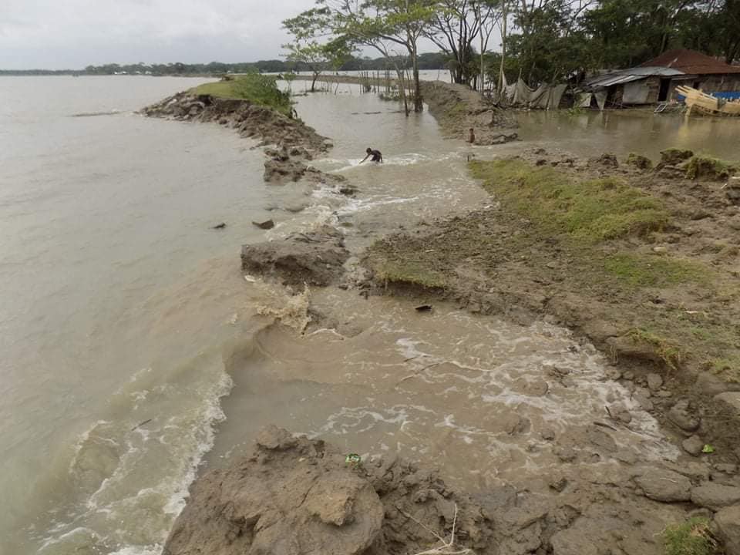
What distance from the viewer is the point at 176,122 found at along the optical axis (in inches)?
1223

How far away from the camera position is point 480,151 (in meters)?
18.8

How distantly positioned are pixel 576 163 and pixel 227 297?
36.4 ft

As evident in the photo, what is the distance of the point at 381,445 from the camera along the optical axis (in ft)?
14.9

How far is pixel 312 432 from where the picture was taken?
4.75 meters

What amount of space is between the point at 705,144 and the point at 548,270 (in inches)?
597

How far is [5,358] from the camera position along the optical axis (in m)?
6.17

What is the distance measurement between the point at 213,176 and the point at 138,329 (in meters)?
10.7

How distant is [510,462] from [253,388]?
3.14m

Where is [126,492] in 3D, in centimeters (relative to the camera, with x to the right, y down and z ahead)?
(-229, 203, 408)

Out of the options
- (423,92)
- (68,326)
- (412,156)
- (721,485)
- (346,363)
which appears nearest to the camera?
(721,485)

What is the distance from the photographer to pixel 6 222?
11.7 meters

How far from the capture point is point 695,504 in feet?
11.5

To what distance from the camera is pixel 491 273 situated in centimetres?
760

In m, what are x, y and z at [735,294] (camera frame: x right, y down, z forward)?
(4.93, 0.23, 5.84)

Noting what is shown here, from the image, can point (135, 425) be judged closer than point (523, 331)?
Yes

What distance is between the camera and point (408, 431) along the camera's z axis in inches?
185

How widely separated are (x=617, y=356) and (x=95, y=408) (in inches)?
252

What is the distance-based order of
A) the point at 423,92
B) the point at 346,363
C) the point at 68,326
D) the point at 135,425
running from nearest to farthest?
1. the point at 135,425
2. the point at 346,363
3. the point at 68,326
4. the point at 423,92

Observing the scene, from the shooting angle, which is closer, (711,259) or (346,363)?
(346,363)

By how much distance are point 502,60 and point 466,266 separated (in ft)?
88.1

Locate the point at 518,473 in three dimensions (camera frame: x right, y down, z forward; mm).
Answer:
(1401, 1852, 4090)
